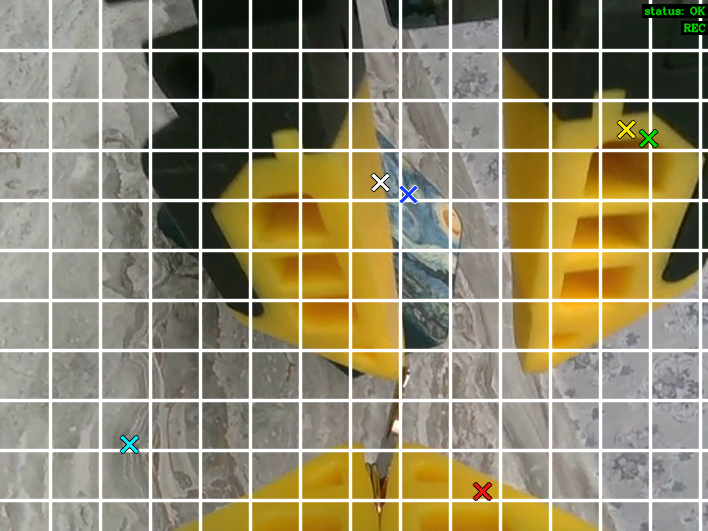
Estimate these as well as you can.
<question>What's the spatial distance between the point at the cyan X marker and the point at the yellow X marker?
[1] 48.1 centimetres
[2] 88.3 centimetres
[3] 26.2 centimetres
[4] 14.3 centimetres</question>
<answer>[3] 26.2 centimetres</answer>
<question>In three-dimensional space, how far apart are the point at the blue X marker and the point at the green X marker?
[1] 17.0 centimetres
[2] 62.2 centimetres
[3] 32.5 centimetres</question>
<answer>[3] 32.5 centimetres</answer>
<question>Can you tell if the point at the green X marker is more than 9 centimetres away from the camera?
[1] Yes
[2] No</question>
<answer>[2] No</answer>
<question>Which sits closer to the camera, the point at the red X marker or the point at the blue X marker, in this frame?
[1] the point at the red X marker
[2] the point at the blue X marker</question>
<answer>[1] the point at the red X marker</answer>
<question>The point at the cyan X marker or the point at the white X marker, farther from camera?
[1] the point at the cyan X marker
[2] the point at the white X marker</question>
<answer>[1] the point at the cyan X marker</answer>
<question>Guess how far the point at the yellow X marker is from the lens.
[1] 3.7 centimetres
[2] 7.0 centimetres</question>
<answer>[2] 7.0 centimetres</answer>
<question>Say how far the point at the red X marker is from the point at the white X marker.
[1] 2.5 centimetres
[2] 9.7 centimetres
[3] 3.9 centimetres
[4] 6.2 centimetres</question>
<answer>[4] 6.2 centimetres</answer>
